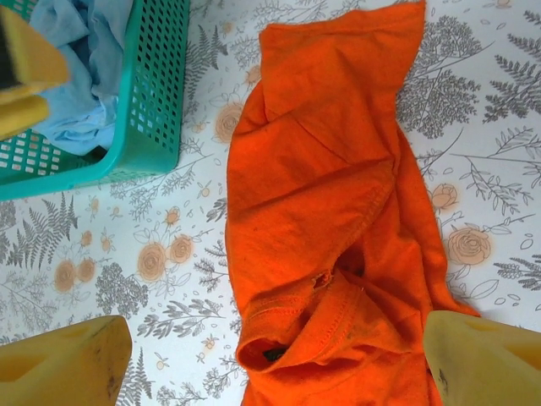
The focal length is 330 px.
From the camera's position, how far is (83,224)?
1.373 ft

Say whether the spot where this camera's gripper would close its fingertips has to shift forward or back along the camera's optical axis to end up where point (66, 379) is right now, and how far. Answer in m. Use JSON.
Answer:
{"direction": "back", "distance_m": 0.027}

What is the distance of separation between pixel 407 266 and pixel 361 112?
0.402ft

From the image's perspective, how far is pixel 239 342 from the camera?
0.216 m

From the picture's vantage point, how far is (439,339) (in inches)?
3.38

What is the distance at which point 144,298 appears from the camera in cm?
35.1

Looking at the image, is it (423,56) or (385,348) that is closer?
(385,348)

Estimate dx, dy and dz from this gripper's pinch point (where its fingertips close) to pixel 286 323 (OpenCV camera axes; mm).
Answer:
(7, 42, 119)

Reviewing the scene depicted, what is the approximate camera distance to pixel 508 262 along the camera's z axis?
0.221m

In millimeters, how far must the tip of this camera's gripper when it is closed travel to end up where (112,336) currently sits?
44

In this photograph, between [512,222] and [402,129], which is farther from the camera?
[402,129]

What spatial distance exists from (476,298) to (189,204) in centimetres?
26.8

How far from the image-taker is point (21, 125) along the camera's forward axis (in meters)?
0.232

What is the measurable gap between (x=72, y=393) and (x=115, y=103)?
318mm

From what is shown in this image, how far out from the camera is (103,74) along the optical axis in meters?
0.322

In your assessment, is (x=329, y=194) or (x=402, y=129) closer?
(x=329, y=194)

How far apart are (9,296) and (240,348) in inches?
16.75

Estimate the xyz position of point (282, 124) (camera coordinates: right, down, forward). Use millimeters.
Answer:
(8, -64, 274)

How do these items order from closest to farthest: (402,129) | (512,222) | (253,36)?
1. (512,222)
2. (402,129)
3. (253,36)

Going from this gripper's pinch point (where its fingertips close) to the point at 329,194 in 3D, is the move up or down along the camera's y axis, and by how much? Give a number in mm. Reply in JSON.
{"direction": "up", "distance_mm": 42}

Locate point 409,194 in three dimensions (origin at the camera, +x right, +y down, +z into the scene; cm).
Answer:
(10.4, -0.6, 25.0)

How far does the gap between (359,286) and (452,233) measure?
0.263ft

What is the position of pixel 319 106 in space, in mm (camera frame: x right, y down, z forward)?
(38, -78, 270)

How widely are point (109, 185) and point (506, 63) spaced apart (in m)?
0.423

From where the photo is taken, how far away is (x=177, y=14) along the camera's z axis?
372 mm

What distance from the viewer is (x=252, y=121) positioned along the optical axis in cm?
30.6

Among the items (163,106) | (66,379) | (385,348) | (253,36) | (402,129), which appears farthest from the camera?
(253,36)
